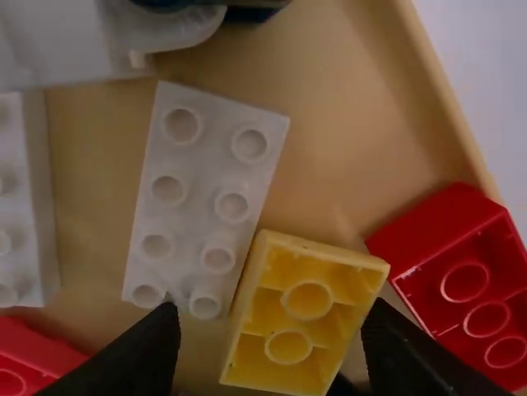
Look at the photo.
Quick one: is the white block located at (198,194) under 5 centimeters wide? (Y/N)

Y.

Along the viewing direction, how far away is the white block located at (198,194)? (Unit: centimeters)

8 centimeters.

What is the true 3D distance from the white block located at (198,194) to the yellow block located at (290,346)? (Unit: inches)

2 inches.

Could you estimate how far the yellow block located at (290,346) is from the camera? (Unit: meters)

0.09 meters.

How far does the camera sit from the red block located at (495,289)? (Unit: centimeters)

9 centimeters.

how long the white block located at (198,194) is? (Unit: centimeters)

6 centimeters.

